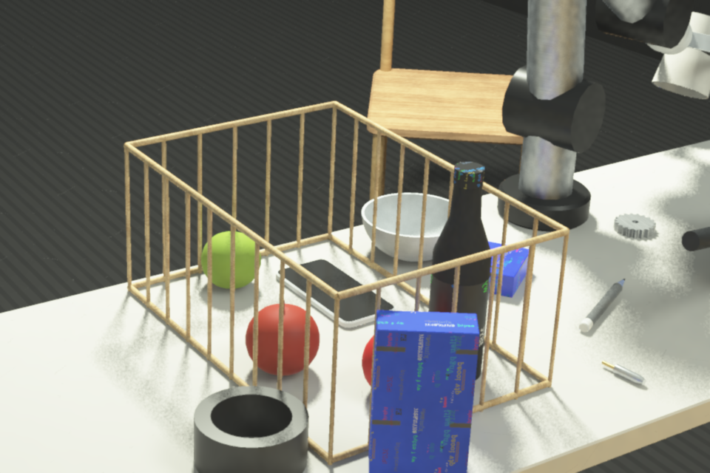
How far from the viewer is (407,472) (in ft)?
4.56

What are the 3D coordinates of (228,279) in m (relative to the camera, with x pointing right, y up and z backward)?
(-0.143, -0.049, -1.698)

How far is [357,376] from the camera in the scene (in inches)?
61.52

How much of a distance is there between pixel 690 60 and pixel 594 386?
0.78 metres

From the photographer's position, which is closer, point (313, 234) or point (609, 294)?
point (609, 294)

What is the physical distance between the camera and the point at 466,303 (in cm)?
151.6

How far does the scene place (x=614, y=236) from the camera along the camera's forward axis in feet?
6.25

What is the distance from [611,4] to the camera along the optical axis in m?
1.92

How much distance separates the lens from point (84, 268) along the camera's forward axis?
3793 mm

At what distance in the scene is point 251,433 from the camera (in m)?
1.45

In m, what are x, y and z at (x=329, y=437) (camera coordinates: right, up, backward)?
(-0.024, -0.188, -1.401)

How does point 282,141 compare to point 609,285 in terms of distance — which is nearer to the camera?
point 609,285

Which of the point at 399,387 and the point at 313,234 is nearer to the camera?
the point at 399,387

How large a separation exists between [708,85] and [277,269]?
78.4cm

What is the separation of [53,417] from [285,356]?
9.28 inches

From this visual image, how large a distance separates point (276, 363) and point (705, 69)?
96.6 cm

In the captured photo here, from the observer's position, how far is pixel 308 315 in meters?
1.39
